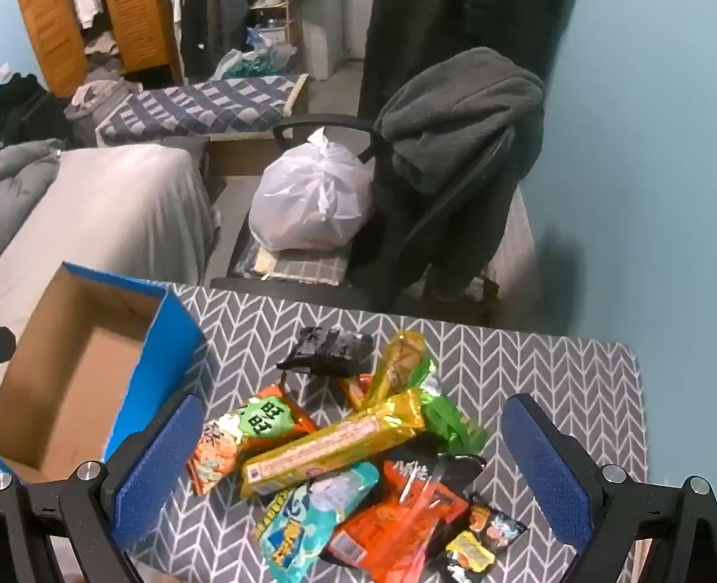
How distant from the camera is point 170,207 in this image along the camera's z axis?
1.098 metres

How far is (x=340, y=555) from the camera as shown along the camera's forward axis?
266 mm

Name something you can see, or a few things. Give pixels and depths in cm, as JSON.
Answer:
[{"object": "orange-red packet", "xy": [396, 536], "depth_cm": 25.4}, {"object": "pale blue packet", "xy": [309, 519], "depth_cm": 28.2}, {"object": "long gold-wrapped bar", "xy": [332, 443], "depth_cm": 30.6}, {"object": "small black packet", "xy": [329, 353], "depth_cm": 37.4}]

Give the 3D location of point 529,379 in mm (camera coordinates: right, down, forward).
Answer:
(224, 115, 424)

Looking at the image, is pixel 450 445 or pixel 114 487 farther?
pixel 450 445

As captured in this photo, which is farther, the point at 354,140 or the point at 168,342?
the point at 354,140

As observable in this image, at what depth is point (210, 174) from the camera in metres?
1.650

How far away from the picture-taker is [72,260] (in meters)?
0.828

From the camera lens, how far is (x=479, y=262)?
67.0 centimetres

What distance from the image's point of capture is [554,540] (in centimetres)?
30.6

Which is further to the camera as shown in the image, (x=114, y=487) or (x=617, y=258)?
(x=617, y=258)

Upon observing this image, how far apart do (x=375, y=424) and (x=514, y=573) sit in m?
0.265

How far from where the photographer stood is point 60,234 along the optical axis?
886 millimetres

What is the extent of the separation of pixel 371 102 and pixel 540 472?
1160 millimetres

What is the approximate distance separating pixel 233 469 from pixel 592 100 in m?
0.914

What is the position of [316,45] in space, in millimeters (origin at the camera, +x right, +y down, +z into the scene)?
(-281, -1700, 2058)

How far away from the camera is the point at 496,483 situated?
354 mm

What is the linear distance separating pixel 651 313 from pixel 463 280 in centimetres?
40.5
